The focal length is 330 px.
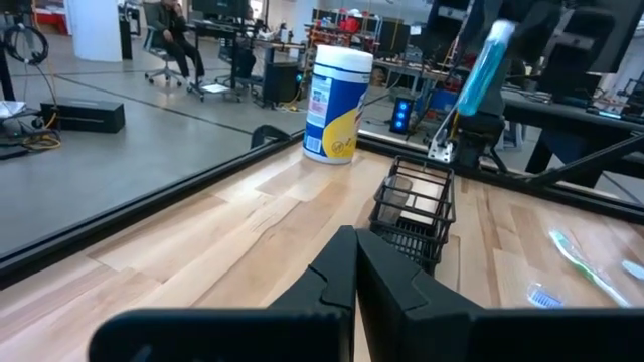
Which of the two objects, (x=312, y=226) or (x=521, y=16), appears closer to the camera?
(x=521, y=16)

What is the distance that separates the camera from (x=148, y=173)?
2190mm

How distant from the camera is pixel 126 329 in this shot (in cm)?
3.5

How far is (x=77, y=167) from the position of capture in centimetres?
211.7

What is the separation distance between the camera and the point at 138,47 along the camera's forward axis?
5.072 metres

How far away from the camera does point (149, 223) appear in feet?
1.228

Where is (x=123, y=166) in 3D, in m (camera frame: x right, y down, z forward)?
(-1.381, -0.122, 2.216)

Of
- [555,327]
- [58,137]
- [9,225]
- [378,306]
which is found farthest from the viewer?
[58,137]

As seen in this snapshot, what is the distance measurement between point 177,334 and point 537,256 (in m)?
0.551

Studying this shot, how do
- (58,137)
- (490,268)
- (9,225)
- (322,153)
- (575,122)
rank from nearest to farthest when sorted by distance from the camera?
(490,268) → (322,153) → (575,122) → (9,225) → (58,137)

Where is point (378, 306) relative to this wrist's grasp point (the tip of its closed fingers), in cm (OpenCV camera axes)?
(0.2, 0.9, -3.5)

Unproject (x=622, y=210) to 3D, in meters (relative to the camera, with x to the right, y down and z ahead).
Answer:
(0.597, 0.053, 0.646)

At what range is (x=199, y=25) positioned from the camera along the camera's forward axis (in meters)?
3.870

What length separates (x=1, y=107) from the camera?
91.84 inches

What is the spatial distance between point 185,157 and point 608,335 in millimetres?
2673

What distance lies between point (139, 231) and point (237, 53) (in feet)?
13.714

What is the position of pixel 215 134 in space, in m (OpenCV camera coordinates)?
(-0.972, -0.447, 2.904)

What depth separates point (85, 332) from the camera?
0.802ft

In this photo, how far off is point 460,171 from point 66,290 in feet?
2.261

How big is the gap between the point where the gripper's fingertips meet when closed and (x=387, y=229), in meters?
0.245

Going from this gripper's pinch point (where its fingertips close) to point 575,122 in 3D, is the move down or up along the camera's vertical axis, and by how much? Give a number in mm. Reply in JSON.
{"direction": "up", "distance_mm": 226}

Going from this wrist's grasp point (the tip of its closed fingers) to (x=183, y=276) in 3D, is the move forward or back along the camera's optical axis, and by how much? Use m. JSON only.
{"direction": "forward", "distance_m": 0.204}

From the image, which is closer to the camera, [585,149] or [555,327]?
[555,327]

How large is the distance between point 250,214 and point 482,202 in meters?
0.434

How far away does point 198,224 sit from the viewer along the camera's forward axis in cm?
39.1

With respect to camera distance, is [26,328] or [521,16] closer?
[26,328]

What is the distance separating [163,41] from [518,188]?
13.915ft
